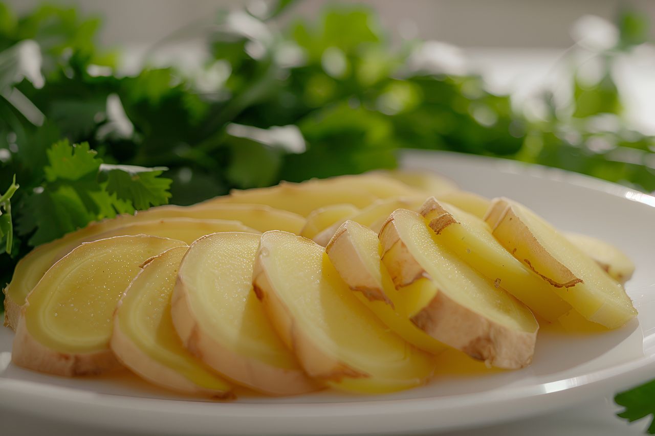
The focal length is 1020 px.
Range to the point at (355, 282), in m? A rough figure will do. ~0.25 meters
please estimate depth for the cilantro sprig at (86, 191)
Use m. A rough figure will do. ~0.30 meters
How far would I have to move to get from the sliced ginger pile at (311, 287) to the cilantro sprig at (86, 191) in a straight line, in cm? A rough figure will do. ~8 centimeters
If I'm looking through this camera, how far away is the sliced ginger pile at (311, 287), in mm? ~256 millimeters
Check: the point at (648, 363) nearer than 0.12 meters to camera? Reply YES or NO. NO
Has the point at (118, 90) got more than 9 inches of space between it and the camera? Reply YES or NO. YES
